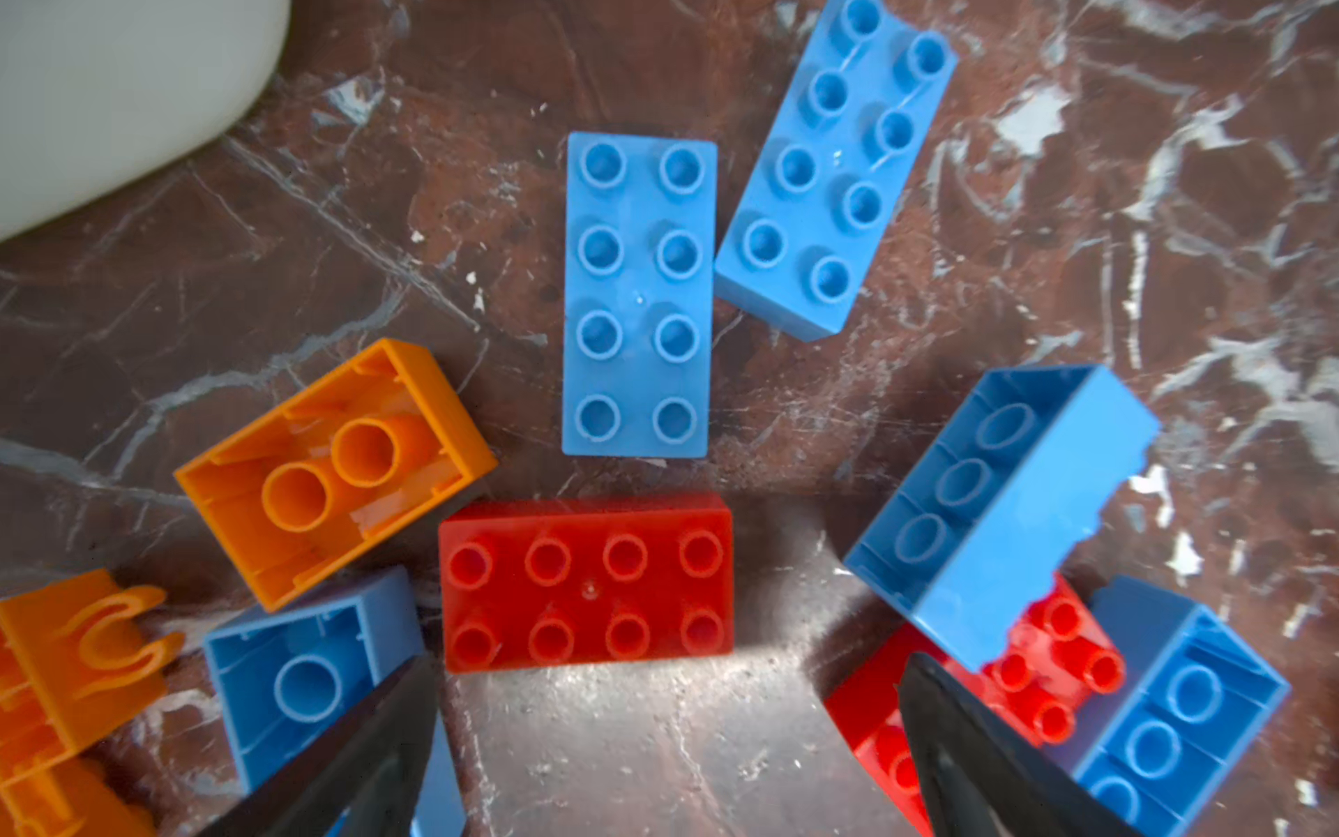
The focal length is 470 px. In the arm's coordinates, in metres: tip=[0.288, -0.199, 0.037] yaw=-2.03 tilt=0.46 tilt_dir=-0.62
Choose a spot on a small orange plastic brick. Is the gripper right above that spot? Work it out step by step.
Small orange plastic brick: pixel (341, 466)
Going straight down, the gripper lands at: (659, 662)
Error right in the image ≈ -0.065 m
Error up in the image ≈ 0.041 m
Image right, in the arm's axes = (cos(yaw), sin(yaw)) = (cos(-2.03), sin(-2.03)) = (-0.443, -0.896)
Image up, in the arm's axes = (-sin(yaw), cos(yaw)) = (0.896, -0.443)
Move = error right × image right + error up × image up = -0.065 × (-0.443, -0.896) + 0.041 × (0.896, -0.443) = (0.066, 0.040) m
Target = tip + move = (0.288, -0.199) + (0.066, 0.040) = (0.354, -0.159) m
Length of the move = √(0.066² + 0.040²) = 0.077 m
Lined up (within 0.02 m)? 0.077 ≥ 0.02, so no
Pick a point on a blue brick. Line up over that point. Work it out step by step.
Blue brick: pixel (816, 210)
Going straight down, the gripper lands at: (659, 662)
Error right in the image ≈ 0.034 m
Error up in the image ≈ 0.093 m
Image right, in the arm's axes = (cos(yaw), sin(yaw)) = (cos(-2.03), sin(-2.03)) = (-0.443, -0.896)
Image up, in the arm's axes = (-sin(yaw), cos(yaw)) = (0.896, -0.443)
Move = error right × image right + error up × image up = 0.034 × (-0.443, -0.896) + 0.093 × (0.896, -0.443) = (0.068, -0.072) m
Target = tip + move = (0.288, -0.199) + (0.068, -0.072) = (0.356, -0.271) m
Length of the move = √(0.068² + (-0.072)²) = 0.099 m
Lined up to begin with (within 0.02 m)? 0.099 ≥ 0.02, so no
